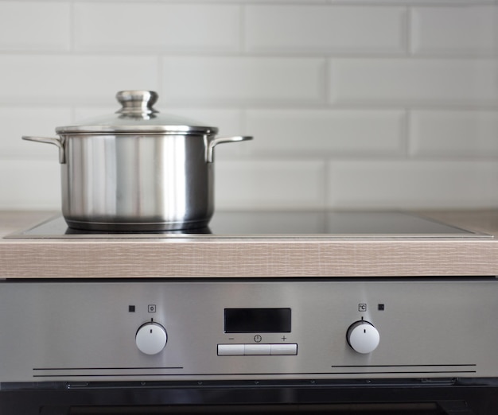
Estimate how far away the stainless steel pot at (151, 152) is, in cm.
88.6
